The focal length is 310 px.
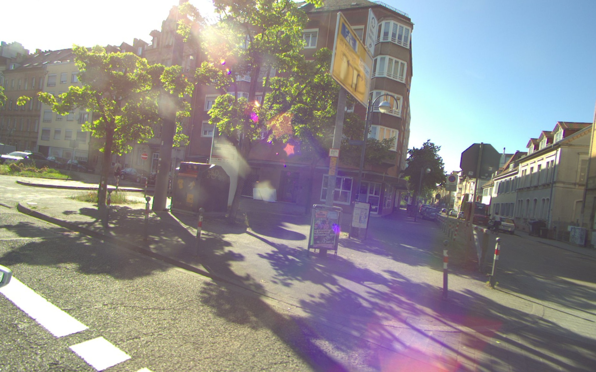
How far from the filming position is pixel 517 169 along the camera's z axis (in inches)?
1527

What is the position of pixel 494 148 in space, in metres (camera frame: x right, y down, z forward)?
(4.98, -1.13, 7.80)

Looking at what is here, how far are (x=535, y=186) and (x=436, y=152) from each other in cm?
1093

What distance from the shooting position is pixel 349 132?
13.5 metres

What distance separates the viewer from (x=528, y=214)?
33.3 metres

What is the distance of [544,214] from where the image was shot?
2926 centimetres

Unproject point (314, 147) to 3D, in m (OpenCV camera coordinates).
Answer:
(0.66, -1.91, 12.90)

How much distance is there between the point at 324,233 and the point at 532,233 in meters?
30.6

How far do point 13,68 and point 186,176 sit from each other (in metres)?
67.0

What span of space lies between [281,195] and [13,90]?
2219 inches

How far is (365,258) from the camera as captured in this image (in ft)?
25.7

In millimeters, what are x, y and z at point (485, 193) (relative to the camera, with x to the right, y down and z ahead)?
(34760, -74, 57358)

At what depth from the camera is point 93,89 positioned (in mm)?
10332

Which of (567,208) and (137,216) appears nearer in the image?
(137,216)

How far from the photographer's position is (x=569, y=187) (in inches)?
1064

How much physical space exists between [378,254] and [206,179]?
6033mm

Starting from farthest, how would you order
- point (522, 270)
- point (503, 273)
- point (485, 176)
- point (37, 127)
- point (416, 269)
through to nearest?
point (37, 127) > point (522, 270) > point (503, 273) > point (485, 176) > point (416, 269)

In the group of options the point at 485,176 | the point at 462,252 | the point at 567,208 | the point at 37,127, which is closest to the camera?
the point at 485,176

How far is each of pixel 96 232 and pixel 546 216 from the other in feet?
117

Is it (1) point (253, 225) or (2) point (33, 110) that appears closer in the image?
(1) point (253, 225)

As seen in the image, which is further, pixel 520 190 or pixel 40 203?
pixel 520 190

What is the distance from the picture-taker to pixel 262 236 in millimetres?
8806

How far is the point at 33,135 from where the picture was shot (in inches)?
1950
